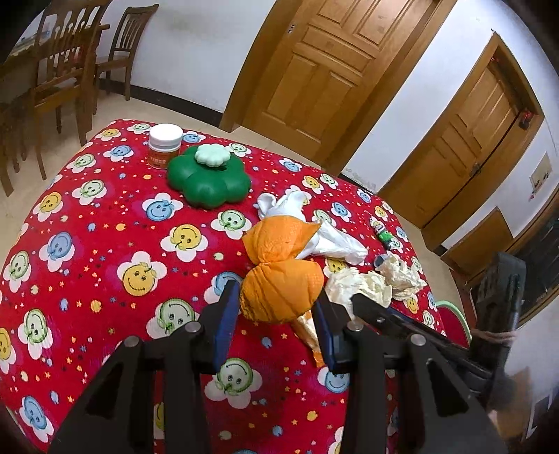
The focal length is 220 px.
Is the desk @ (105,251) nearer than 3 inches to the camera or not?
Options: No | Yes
No
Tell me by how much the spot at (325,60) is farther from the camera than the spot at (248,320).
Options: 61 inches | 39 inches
39 inches
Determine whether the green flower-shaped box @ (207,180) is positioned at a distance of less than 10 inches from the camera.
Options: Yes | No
Yes
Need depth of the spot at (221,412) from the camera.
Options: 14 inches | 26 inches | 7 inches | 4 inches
4 inches
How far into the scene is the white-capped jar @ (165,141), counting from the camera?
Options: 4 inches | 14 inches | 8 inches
8 inches
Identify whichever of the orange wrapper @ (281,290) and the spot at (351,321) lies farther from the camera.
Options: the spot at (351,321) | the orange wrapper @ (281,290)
the orange wrapper @ (281,290)
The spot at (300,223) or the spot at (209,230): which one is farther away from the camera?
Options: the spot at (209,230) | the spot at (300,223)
the spot at (209,230)
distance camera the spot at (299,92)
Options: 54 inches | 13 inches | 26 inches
54 inches
